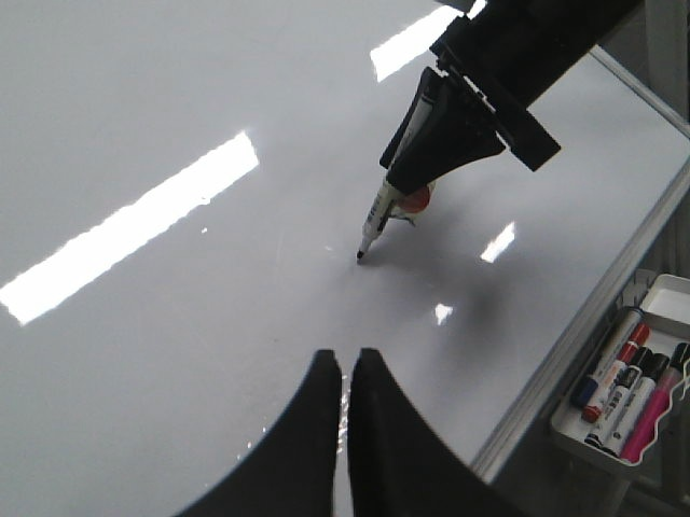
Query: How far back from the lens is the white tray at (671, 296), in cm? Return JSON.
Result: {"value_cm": 65.0}
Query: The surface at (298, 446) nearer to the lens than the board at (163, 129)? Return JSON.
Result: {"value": true}
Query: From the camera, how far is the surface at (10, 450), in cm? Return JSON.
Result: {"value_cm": 28.8}
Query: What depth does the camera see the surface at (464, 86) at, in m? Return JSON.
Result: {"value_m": 0.299}
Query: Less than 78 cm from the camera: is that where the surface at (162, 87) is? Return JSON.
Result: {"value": true}
